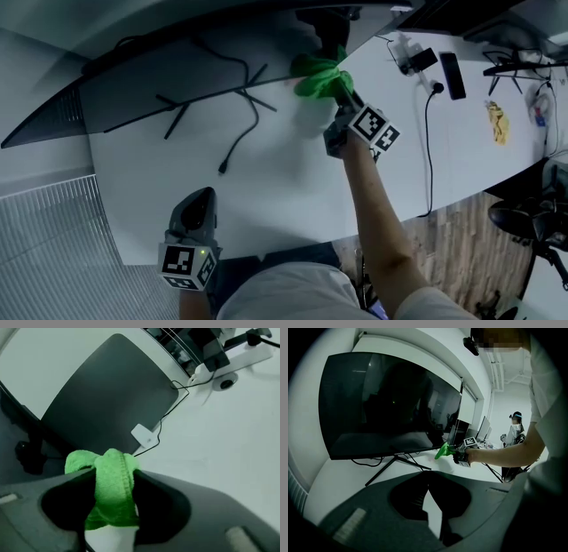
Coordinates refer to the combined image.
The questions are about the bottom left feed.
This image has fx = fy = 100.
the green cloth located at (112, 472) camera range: 9 centimetres.
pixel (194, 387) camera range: 26 centimetres.
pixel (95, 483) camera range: 9 centimetres.
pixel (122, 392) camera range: 21 centimetres.
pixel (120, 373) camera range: 19 centimetres.
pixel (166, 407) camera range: 26 centimetres.
